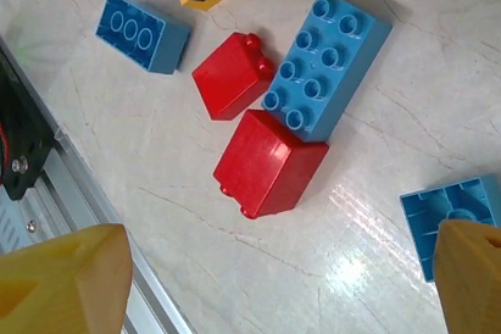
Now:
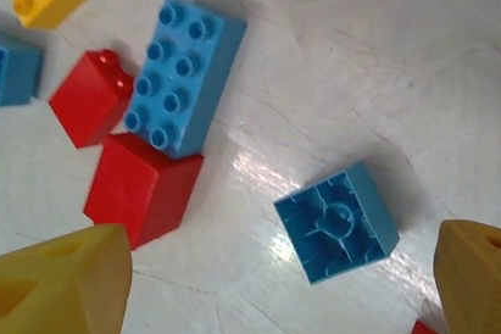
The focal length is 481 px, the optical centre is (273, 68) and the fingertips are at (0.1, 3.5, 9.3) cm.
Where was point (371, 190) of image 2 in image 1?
[499, 204]
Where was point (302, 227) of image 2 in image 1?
[425, 226]
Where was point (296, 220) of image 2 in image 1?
[420, 217]
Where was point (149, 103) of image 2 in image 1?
[289, 86]
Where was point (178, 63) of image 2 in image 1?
[325, 54]
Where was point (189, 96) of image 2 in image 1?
[329, 86]
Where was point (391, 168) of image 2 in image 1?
out of view
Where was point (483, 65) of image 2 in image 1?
out of view
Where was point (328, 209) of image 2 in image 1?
[452, 213]
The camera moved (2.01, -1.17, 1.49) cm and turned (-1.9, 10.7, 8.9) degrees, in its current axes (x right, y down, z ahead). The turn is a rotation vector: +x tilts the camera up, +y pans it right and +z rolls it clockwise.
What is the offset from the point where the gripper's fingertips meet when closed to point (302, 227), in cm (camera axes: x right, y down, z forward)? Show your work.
Same point in image 1: (425, 226)
Lens distortion: small
Corrected for the turn = (425, 226) rotated by (1.9, -10.7, -8.9) degrees = (350, 185)
Disparity in x = 350 - 302 = 48 px
Pixels from centre = 350 - 273 = 77 px
Depth = (focal length * move right - pixels from centre * move ahead) / disparity = (481 * 2.01 - 77 * 1.49) / 48 = (966.81 - 114.73) / 48 = 852.08 / 48 = 17.8 cm
Right of the camera = (x - centre x) * depth / focal length = (302 - 273) * 17.8 / 481 = 1.1 cm
Down from the camera = (y - centre y) * depth / focal length = (227 - 68) * 17.8 / 481 = 5.9 cm
Offset = (right, down, depth) - fingertips = (1.1, 5.9, 17.8) - (0.1, 3.5, 9.3) = (1.0, 2.4, 8.5) cm
Is that point where the fingertips would close? no
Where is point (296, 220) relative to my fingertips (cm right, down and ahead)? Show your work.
Same point in image 1: (420, 217)
Lens distortion: small
Corrected for the turn = (420, 217) rotated by (1.9, -10.7, -8.9) degrees = (344, 177)
Disparity in x = 344 - 296 = 48 px
Pixels from centre = 344 - 273 = 71 px
Depth = (focal length * move right - pixels from centre * move ahead) / disparity = (481 * 2.01 - 71 * 1.49) / 48 = (966.81 - 105.79) / 48 = 861.02 / 48 = 17.9 cm
Right of the camera = (x - centre x) * depth / focal length = (296 - 273) * 17.9 / 481 = 0.9 cm
Down from the camera = (y - centre y) * depth / focal length = (220 - 68) * 17.9 / 481 = 5.7 cm
Offset = (right, down, depth) - fingertips = (0.9, 5.7, 17.9) - (0.1, 3.5, 9.3) = (0.8, 2.2, 8.6) cm
Is that point where the fingertips would close? no
